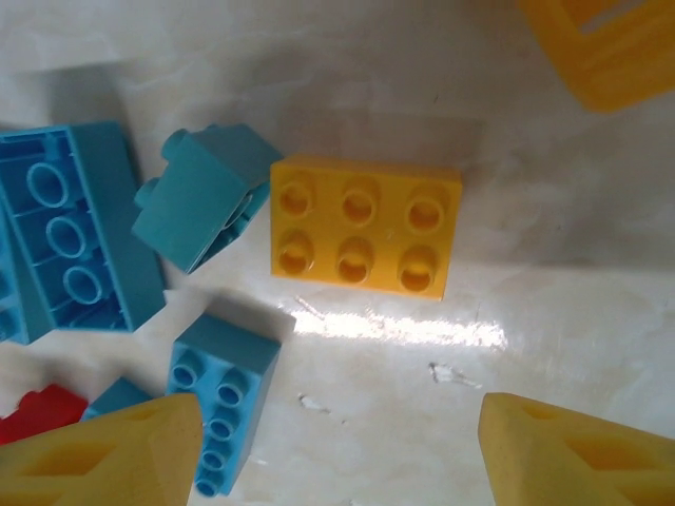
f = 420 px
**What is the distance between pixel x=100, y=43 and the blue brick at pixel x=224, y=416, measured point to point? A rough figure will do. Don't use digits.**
Twelve centimetres.

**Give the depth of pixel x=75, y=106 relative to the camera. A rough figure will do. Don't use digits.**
Thirteen centimetres.

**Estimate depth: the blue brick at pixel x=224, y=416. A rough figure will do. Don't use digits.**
Fourteen centimetres.

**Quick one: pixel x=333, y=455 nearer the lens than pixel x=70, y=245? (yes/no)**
No.

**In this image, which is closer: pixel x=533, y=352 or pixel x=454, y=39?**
Pixel x=454, y=39.

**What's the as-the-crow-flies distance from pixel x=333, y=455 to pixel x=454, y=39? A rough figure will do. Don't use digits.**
Fifteen centimetres.

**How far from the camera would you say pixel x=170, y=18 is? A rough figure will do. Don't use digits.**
Twelve centimetres.

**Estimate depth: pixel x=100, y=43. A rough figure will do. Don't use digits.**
Twelve centimetres.

